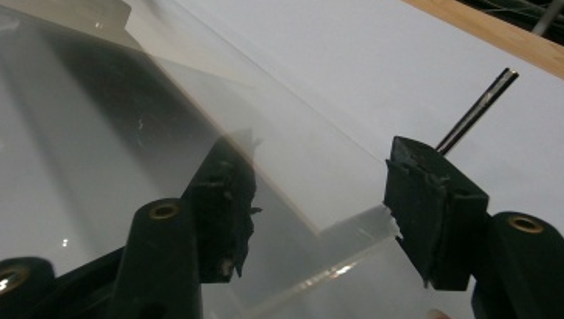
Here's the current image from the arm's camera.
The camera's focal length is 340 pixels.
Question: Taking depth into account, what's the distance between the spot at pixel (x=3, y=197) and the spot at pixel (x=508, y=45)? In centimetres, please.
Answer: 38.5 centimetres or so.

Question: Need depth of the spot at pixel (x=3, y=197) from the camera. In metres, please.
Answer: Maybe 0.154 metres.

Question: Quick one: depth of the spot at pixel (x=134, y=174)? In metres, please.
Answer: The spot at pixel (x=134, y=174) sits about 0.166 metres away.

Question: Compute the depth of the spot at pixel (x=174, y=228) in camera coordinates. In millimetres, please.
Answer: I'd estimate 62 millimetres.

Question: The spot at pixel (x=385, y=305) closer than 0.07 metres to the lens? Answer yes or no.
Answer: No.

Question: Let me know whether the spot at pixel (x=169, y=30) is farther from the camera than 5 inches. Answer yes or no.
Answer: Yes.

